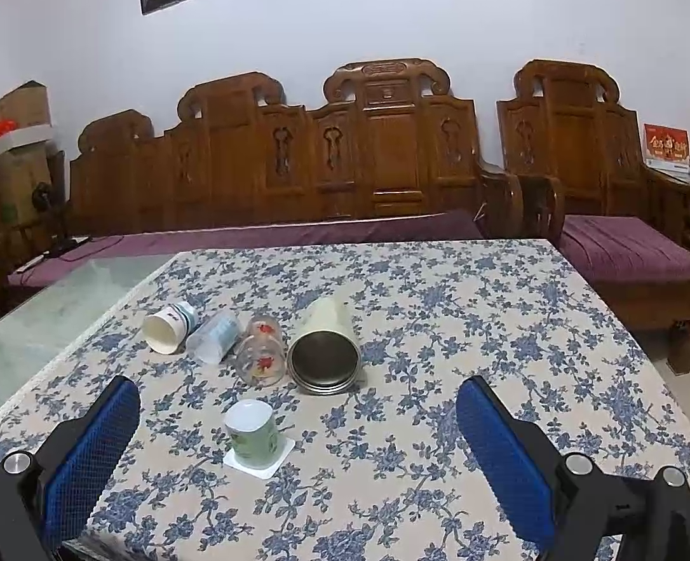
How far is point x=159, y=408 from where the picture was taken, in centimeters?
45.7 cm
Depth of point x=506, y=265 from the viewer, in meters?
0.783 m
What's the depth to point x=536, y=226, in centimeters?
108.0 cm
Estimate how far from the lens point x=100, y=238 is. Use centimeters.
174.4 cm
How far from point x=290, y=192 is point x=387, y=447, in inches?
54.0 in
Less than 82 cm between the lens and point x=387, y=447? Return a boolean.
true
